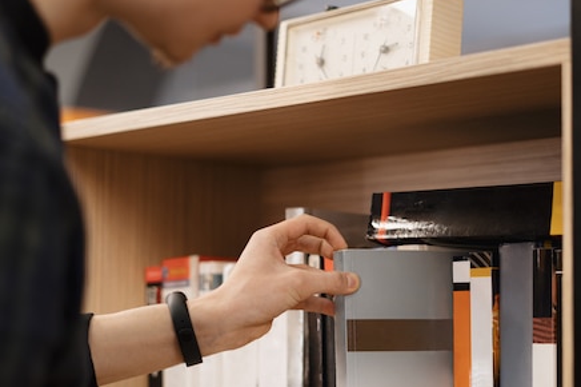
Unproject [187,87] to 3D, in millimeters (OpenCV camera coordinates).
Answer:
(-408, -418, 4348)

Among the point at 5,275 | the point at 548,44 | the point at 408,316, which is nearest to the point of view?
the point at 5,275

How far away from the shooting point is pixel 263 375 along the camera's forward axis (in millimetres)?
1473

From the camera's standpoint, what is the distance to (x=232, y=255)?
176cm

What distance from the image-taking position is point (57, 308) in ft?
1.75

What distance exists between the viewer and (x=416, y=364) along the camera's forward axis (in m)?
1.22

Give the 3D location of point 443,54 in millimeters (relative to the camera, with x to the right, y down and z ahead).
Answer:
(188, -172, 1375)

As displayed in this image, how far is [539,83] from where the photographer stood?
1.09 metres

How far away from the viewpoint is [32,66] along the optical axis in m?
0.58

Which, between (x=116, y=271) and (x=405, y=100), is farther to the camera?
(x=116, y=271)

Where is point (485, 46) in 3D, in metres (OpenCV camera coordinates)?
(0.45, -0.34, 2.60)

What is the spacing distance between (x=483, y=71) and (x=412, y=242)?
280mm

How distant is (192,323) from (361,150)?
1.47 ft

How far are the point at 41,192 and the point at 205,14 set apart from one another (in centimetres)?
23

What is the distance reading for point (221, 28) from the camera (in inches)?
28.8

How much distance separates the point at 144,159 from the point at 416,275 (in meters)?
0.59

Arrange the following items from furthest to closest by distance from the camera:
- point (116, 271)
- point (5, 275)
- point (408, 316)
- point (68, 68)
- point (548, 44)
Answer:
point (68, 68)
point (116, 271)
point (408, 316)
point (548, 44)
point (5, 275)

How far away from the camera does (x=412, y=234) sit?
49.6 inches

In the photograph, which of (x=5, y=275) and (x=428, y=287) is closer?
(x=5, y=275)

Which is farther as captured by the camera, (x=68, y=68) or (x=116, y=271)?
(x=68, y=68)

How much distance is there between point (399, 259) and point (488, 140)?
0.99ft

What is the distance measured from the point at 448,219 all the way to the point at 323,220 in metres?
0.16

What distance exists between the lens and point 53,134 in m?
0.56
